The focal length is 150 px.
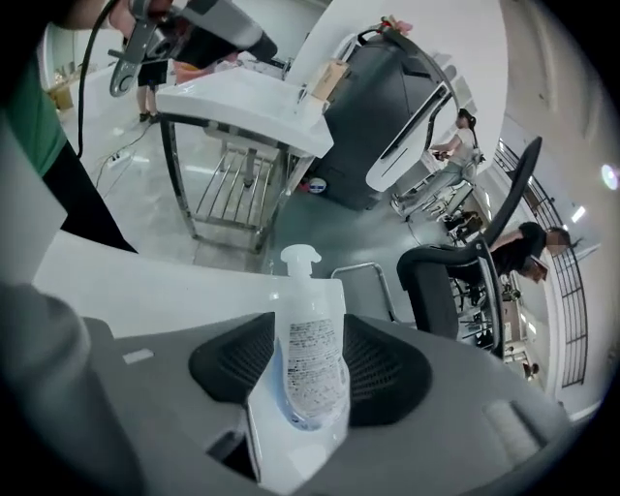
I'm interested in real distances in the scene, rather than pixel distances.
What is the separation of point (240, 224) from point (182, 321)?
2.241ft

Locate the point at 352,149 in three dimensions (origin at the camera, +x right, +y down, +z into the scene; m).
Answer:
(0.244, -0.513, 0.704)

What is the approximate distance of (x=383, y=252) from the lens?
3.512 ft

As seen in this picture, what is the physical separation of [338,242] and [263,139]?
68.9 centimetres

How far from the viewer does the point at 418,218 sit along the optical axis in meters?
1.98

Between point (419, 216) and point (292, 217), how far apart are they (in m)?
2.38

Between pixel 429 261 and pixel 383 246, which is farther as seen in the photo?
pixel 383 246

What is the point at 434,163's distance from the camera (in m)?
1.53

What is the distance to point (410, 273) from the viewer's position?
1.281ft

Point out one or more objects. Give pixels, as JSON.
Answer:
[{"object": "bottle", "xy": [312, 363]}, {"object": "white worktop", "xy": [146, 292]}]

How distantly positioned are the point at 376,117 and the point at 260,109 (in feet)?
2.00

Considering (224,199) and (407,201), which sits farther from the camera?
(407,201)

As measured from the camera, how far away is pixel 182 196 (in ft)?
1.61

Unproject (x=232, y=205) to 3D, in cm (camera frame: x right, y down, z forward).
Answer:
(-44.7, -22.5, 80.4)

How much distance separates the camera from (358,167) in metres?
0.79

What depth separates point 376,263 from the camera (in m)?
0.98

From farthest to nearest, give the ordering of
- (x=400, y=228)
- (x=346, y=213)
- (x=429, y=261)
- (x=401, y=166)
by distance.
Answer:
1. (x=400, y=228)
2. (x=346, y=213)
3. (x=401, y=166)
4. (x=429, y=261)

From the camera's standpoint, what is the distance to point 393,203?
156.1 cm
